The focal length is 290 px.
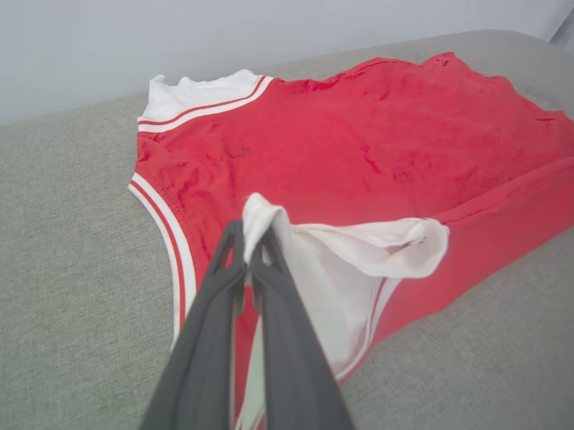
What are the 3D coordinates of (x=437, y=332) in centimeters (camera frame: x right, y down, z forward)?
(9.9, 7.8, 20.2)

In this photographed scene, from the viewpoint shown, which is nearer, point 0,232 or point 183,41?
point 0,232

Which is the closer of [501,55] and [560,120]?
[560,120]

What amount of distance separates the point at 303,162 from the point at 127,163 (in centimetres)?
16.5

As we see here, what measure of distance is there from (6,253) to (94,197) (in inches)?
2.93

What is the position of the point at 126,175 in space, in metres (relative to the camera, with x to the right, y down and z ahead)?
(-0.145, -0.036, 0.253)

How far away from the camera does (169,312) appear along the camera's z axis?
18.8cm

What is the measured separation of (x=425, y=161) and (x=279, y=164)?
13.7 cm

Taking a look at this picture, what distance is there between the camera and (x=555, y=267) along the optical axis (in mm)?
240

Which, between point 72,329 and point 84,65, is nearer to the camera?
point 72,329

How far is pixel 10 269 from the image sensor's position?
0.19 meters

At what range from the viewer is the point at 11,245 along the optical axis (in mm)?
205

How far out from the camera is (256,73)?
1.275 feet

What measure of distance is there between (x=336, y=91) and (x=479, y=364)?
11.69 inches

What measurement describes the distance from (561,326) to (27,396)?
0.35 metres

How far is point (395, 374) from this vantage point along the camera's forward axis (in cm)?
18.5

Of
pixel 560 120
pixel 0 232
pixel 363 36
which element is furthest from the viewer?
pixel 363 36

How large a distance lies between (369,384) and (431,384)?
3.9cm

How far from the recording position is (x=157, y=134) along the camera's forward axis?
0.28 m

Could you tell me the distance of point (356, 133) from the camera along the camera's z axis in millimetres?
300

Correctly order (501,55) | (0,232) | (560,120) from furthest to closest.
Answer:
1. (501,55)
2. (560,120)
3. (0,232)

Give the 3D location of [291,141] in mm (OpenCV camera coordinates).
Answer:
(4, -73, 289)

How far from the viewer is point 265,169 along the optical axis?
262mm
